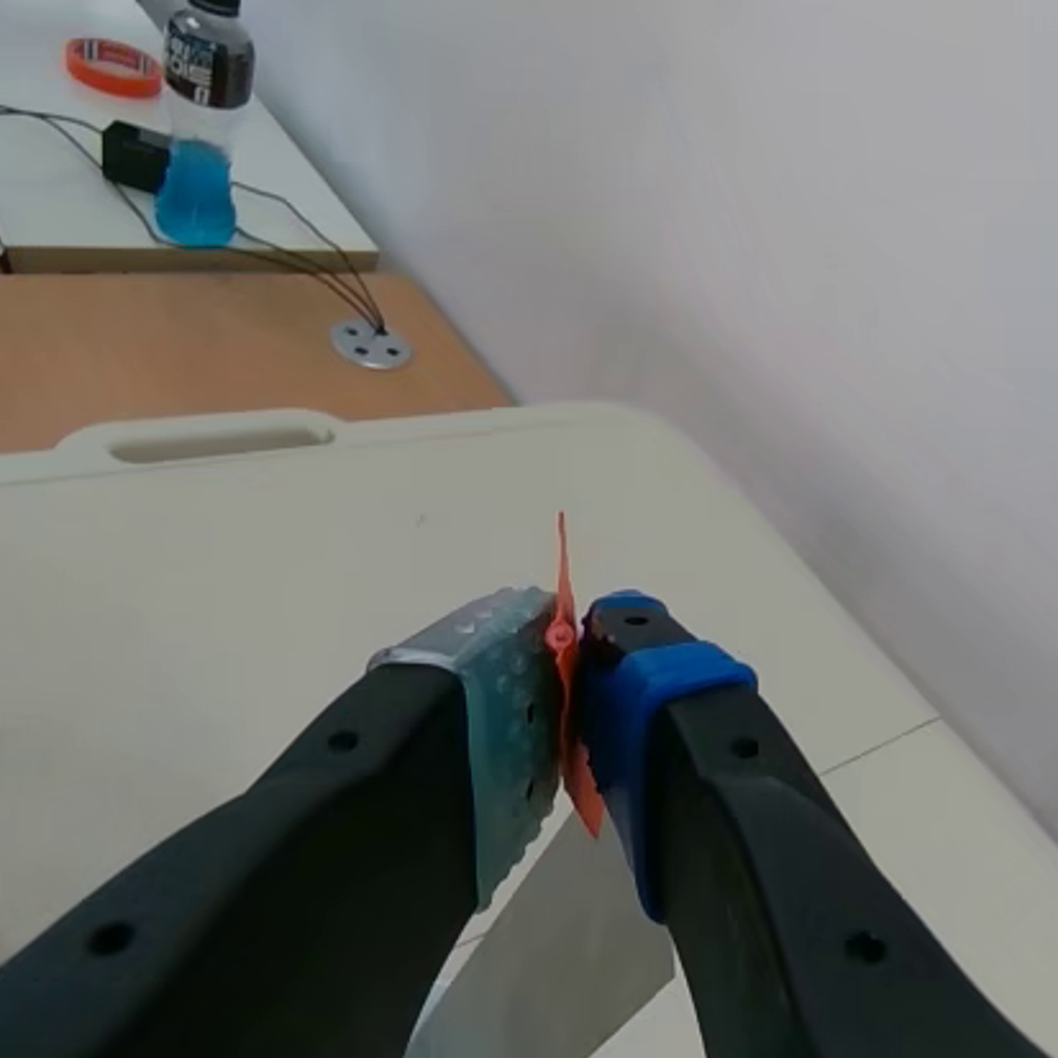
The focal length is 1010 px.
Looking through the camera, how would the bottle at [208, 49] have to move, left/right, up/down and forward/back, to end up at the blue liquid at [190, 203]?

Left by 60mm, then down by 85mm, then forward by 97mm.

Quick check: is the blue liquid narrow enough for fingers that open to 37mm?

No.

